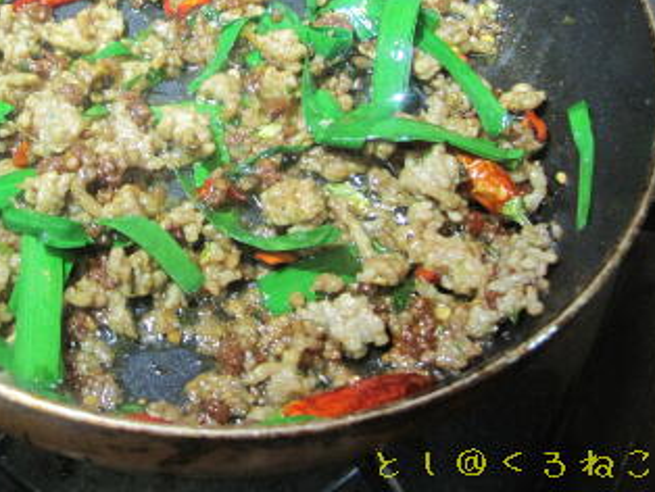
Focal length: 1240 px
Checking: how far is the red chili pepper near (357, 397) from my camera right now? (Unit: inches)
=> 11.2
For the log: distance between the sliced green onion near (382, 126) and the spot at pixel (119, 276)? (Unit: inches)
=> 3.2
what's the real distance the stir-fried mixture near (209, 161) to the red chili pepper near (357, 397)
(Unit: inches)
=> 3.1
Along the viewing direction, how far away is the sliced green onion near (382, 126)? (Unit: inches)
=> 13.0
